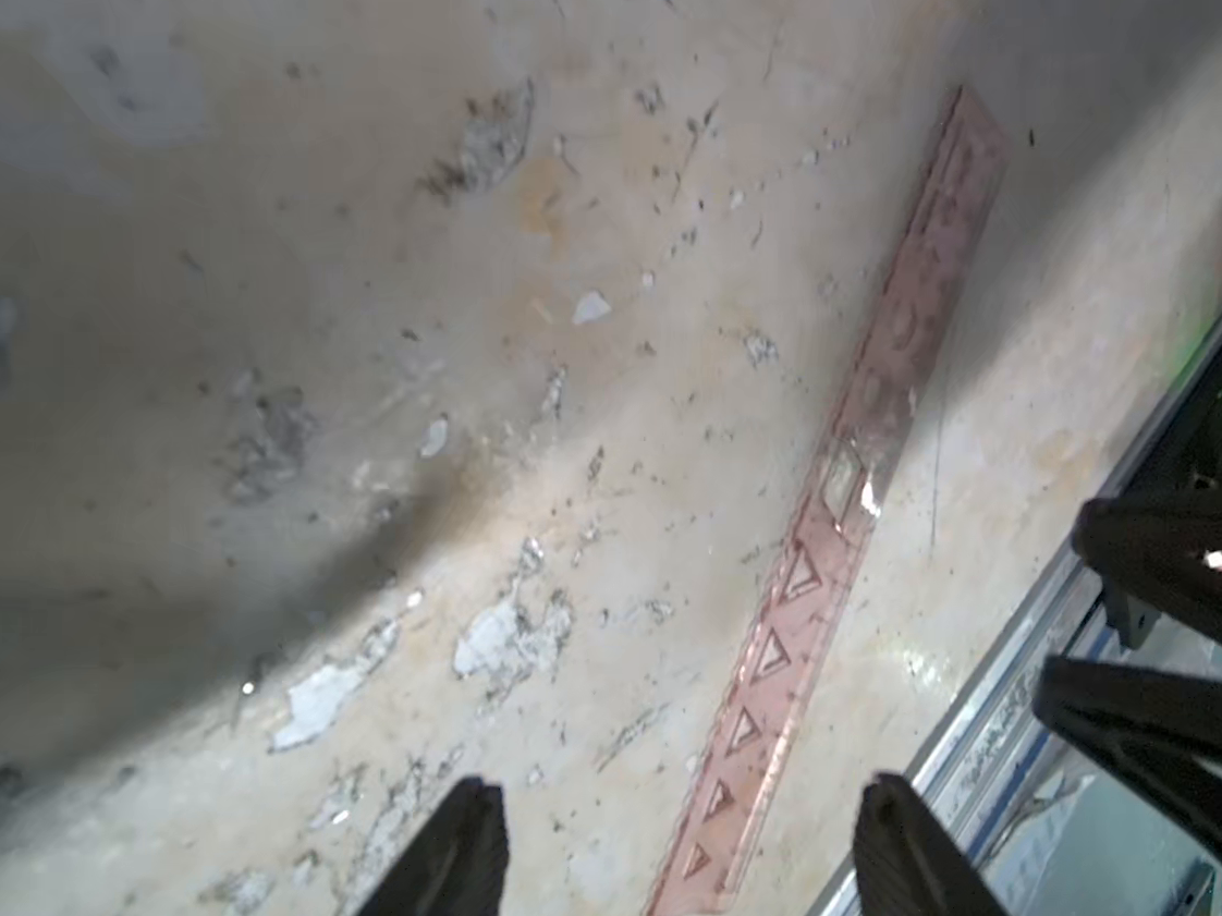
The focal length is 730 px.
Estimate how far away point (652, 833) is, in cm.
17.0
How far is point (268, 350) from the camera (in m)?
0.104
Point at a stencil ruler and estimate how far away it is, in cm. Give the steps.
Position in the image: (896, 354)
Edge pixels: (685, 915), (986, 110)
Size in the image = sqrt((986 - 685)^2 + (915 - 110)^2) = 859 px
Actual size: about 21.3 cm
Distance = focal length * actual size / size in the image = 730 * 21.3 / 859 = 18.1 cm
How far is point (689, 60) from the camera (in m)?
0.139
